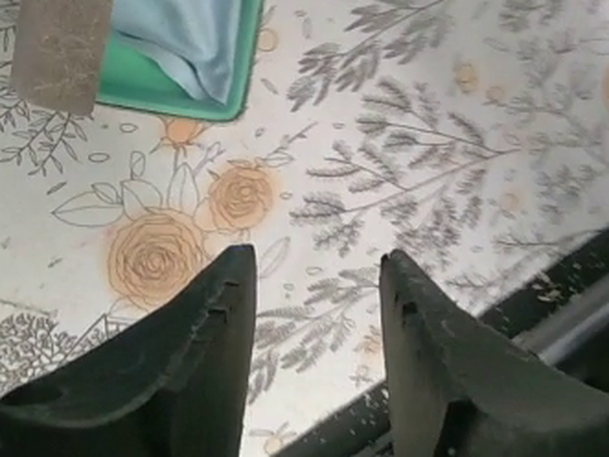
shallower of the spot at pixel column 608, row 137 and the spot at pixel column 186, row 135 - The spot at pixel column 186, row 135.
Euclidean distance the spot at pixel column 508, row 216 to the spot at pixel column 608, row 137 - 7.4 cm.
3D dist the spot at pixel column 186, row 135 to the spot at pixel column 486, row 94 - 14.5 cm.
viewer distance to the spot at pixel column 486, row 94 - 33.5 cm.
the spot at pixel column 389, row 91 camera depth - 31.4 cm.
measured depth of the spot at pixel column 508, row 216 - 35.7 cm.
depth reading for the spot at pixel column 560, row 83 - 35.1 cm.
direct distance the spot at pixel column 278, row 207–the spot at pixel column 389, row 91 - 7.1 cm.
